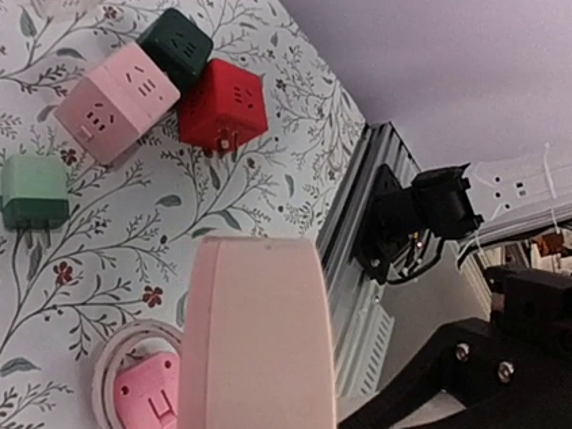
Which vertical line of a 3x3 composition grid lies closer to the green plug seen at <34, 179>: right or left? left
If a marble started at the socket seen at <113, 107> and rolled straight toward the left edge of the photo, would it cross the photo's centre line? no
